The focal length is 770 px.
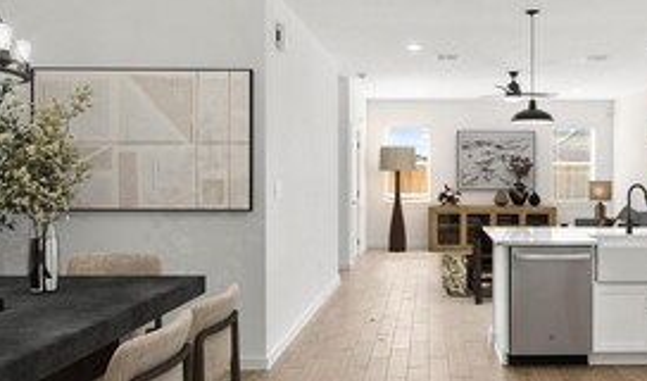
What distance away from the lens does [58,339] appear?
2.53m

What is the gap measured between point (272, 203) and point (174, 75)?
3.51 ft

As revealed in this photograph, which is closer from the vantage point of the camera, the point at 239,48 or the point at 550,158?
the point at 239,48

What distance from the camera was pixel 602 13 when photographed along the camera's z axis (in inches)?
228

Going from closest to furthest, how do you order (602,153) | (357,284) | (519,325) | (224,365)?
(224,365) → (519,325) → (357,284) → (602,153)

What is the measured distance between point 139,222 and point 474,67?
4.81m

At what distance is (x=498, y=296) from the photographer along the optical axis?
5.45 m

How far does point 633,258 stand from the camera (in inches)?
195

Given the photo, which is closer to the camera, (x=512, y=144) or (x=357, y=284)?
(x=357, y=284)

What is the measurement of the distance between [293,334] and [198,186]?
5.14 feet

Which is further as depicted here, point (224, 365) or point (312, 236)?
point (312, 236)

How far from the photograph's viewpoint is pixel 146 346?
2311mm

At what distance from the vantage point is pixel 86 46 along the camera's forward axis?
215 inches

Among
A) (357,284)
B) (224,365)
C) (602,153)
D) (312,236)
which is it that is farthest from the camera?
(602,153)

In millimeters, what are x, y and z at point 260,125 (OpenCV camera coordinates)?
(-397, -440, 5358)

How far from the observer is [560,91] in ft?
36.2

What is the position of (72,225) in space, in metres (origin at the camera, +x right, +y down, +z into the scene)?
(-1.62, 0.23, 5.46)

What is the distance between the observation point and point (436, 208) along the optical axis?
12060 mm

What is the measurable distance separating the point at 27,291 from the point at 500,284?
3.08 metres

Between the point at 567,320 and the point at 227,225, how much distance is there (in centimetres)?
240

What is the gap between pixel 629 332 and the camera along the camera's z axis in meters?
4.99

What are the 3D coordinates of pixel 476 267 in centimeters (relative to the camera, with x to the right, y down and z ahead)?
(160, 80, 784)

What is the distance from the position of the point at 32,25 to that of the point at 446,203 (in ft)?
25.9
